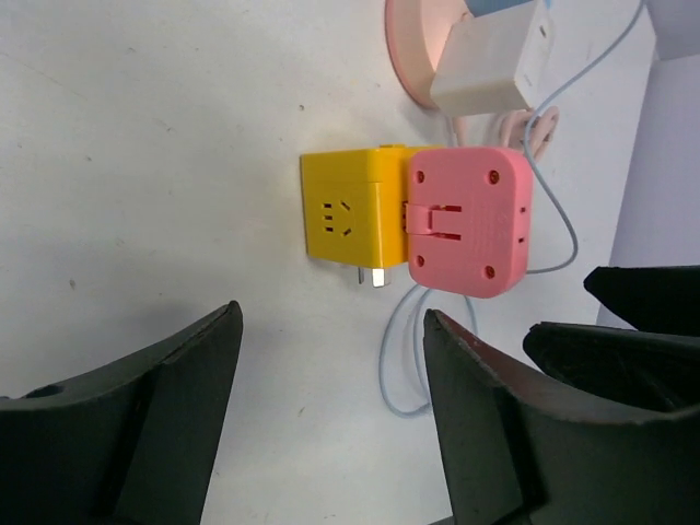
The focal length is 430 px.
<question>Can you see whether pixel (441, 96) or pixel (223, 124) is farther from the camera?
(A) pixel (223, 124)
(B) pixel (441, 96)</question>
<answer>(B) pixel (441, 96)</answer>
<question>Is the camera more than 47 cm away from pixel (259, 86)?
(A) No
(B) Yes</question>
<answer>(A) No</answer>
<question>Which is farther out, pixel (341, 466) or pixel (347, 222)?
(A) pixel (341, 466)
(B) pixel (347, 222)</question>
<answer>(A) pixel (341, 466)</answer>
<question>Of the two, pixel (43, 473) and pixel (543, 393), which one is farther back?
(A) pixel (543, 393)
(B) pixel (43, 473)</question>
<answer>(A) pixel (543, 393)</answer>
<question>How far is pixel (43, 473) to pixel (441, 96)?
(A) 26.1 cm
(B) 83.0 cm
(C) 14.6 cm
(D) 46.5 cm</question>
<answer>(A) 26.1 cm</answer>
